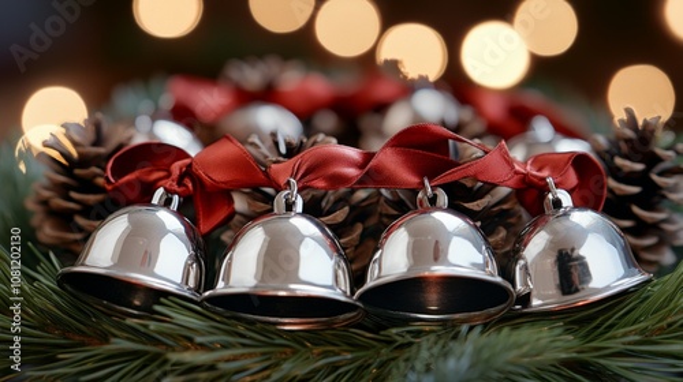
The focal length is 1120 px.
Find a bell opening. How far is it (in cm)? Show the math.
Location: (282, 306)
Endpoints: (206, 302), (357, 310)
Size in the image = sqrt((357 - 206)^2 + (310 - 302)^2) = 151 px
Real size: about 4.4 cm
Depth = focal length * real size / size in the image = 1120 * 4.4 / 151 = 32.6 cm
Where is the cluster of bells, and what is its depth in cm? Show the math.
Location: (320, 269)
Endpoints: (58, 277), (635, 265)
Size in the image = sqrt((635 - 58)^2 + (277 - 265)^2) = 577 px
Real size: about 16.7 cm
Depth = focal length * real size / size in the image = 1120 * 16.7 / 577 = 32.4 cm
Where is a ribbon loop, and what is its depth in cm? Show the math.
Location: (349, 169)
Endpoints: (107, 178), (598, 169)
Size in the image = sqrt((598 - 107)^2 + (178 - 169)^2) = 491 px
Real size: about 15.2 cm
Depth = focal length * real size / size in the image = 1120 * 15.2 / 491 = 34.7 cm
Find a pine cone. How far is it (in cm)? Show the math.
Location: (316, 202)
Endpoints: (246, 148), (376, 235)
Size in the image = sqrt((376 - 246)^2 + (235 - 148)^2) = 156 px
Real size: about 5.0 cm
Depth = focal length * real size / size in the image = 1120 * 5.0 / 156 = 35.9 cm
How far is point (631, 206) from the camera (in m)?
0.388
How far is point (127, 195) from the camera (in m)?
0.362
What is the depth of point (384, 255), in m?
0.319
